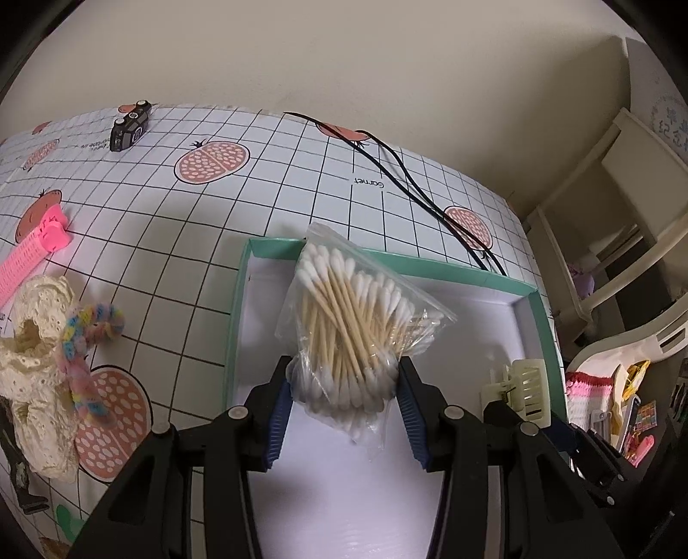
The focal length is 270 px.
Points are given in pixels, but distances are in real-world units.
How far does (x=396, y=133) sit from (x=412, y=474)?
1.227ft

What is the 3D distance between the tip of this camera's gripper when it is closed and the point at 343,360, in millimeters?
25

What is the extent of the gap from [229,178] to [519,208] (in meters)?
0.456

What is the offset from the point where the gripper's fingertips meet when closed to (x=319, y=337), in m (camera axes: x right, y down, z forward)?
(-0.010, -0.017, -0.020)

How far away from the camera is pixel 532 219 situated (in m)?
0.374

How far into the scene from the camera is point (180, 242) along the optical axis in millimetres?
148

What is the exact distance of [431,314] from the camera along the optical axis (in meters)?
0.127

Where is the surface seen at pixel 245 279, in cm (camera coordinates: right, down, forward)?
(-5.0, -0.8, 13.1)

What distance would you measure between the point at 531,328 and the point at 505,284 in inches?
1.95

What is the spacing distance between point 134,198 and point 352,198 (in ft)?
0.605

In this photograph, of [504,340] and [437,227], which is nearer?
[504,340]

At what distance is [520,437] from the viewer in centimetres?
5.9

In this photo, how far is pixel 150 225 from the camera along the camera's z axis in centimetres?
14.5

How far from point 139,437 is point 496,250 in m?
0.338

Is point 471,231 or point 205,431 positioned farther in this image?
point 471,231

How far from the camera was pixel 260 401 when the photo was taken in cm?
8.4

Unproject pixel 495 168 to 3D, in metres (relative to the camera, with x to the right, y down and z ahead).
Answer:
(0.238, -0.199, 0.327)

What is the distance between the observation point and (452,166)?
1.113 feet

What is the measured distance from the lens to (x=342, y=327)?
110 mm

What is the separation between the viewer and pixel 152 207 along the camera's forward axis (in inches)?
5.97

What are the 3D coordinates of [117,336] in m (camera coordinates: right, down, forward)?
(-0.128, 0.023, 0.108)

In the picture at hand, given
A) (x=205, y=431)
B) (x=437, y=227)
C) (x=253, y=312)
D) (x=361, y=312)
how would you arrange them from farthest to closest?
(x=437, y=227)
(x=253, y=312)
(x=361, y=312)
(x=205, y=431)

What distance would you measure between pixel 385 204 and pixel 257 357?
168mm

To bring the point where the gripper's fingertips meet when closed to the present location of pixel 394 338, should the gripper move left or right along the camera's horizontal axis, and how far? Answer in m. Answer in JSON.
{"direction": "right", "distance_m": 0.024}

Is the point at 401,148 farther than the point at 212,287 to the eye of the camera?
Yes

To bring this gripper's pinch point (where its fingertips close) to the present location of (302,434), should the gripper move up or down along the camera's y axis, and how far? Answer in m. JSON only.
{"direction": "down", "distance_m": 0.034}

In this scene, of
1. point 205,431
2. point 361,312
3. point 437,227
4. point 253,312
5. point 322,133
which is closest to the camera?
point 205,431
